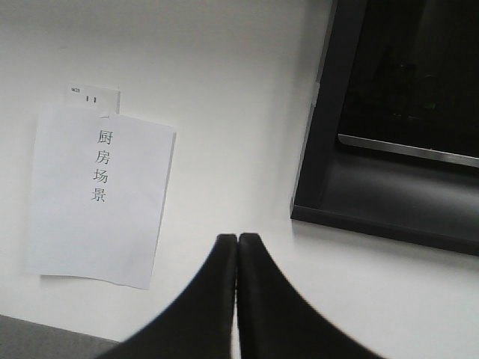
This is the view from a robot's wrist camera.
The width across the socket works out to 34 mm.
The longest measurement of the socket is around 84 mm.
